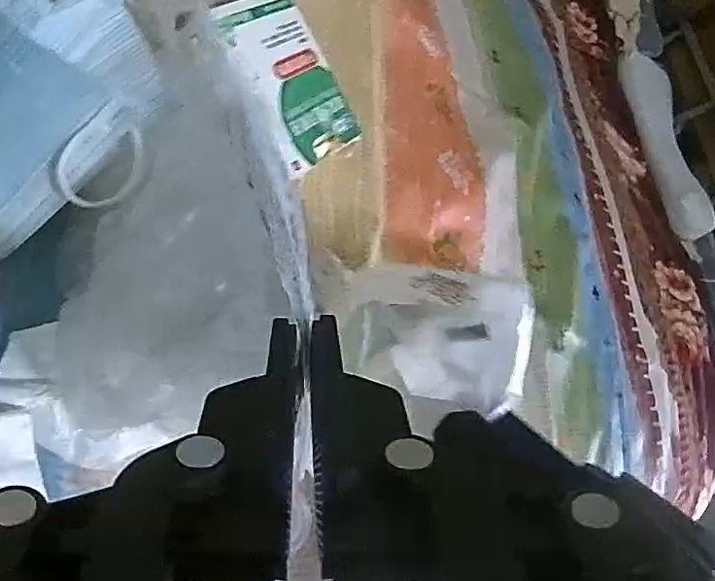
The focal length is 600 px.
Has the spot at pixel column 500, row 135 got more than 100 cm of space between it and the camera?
no

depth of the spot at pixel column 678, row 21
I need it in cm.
The depth is 111.7 cm.

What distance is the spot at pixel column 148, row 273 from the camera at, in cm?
The camera is 17.0 cm from the spot at pixel column 148, row 273.

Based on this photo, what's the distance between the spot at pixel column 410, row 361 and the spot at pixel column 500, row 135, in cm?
Just about 38.6 cm.

